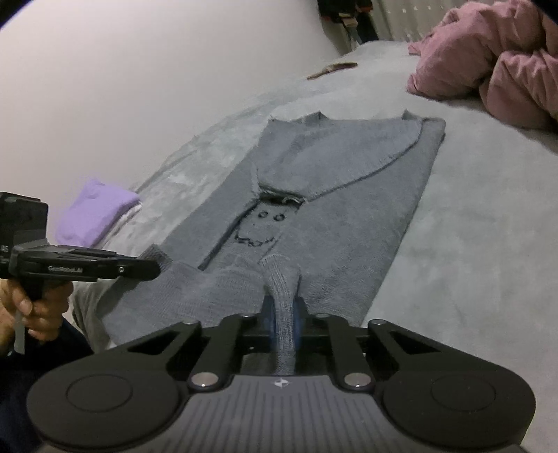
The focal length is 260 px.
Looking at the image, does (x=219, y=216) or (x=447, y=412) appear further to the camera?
(x=219, y=216)

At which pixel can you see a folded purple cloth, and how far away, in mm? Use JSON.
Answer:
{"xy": [94, 216], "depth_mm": 384}

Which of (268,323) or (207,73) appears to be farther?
(207,73)

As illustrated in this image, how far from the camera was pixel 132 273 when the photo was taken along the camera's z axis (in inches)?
8.49

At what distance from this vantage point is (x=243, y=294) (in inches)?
7.34

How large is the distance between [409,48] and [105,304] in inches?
53.40

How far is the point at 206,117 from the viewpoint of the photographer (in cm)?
129.4

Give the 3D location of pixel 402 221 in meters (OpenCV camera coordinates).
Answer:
(0.102, -0.018, 0.199)

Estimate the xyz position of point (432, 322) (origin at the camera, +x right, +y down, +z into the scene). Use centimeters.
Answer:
(9.5, 5.0, 13.6)

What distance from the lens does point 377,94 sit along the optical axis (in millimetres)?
470

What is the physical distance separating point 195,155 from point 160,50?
1.014 meters

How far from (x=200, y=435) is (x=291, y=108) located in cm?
61.6

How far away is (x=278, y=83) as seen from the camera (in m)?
1.569

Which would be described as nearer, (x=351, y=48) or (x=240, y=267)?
(x=240, y=267)

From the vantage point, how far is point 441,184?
215 mm

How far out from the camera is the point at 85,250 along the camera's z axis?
0.244 m

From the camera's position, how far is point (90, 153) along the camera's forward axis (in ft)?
2.980

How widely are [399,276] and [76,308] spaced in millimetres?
437
